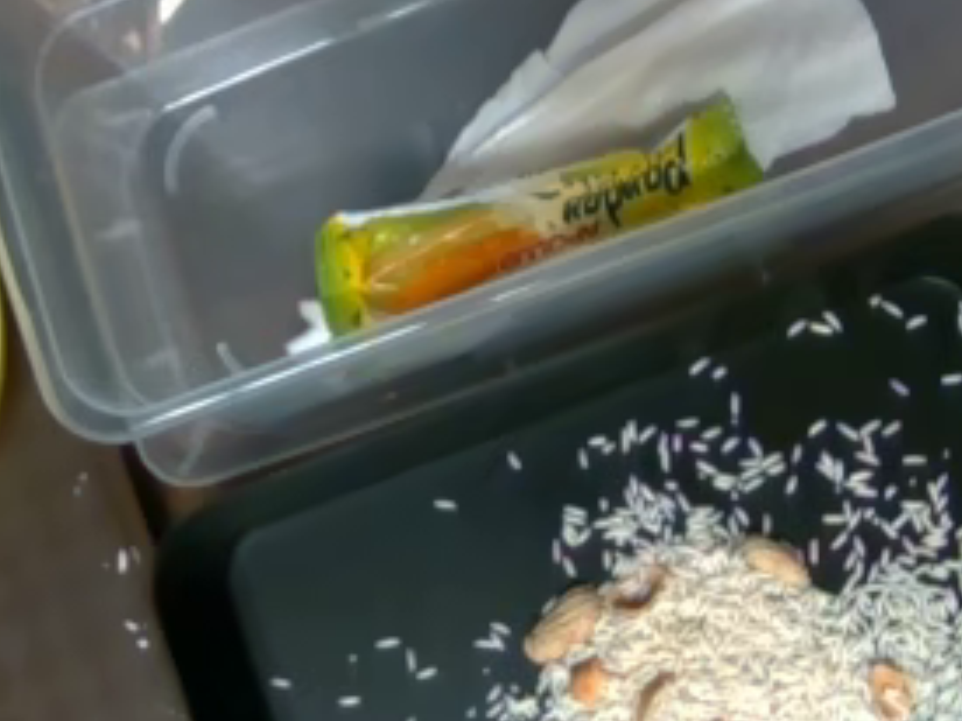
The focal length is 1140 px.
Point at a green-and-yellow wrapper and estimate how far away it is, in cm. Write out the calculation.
Location: (407, 253)
Edge pixels: (321, 280), (742, 140)
Size in pixels = sqrt((742 - 321)**2 + (280 - 140)**2) = 444 px
Real size ~ 13.1 cm
Depth = focal length * real size / size in pixels = 1140 * 13.1 / 444 = 33.6 cm
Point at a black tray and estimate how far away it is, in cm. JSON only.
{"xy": [330, 561], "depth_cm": 35.6}
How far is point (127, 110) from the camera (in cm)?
36.5
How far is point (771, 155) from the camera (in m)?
0.34
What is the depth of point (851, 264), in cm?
34.9
